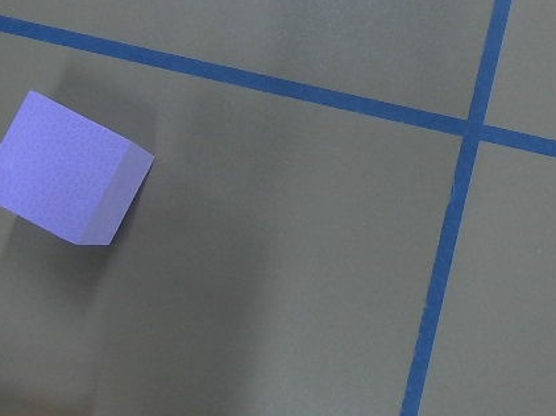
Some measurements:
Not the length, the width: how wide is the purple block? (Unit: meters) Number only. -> 0.077
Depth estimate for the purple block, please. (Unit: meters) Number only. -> 0.314
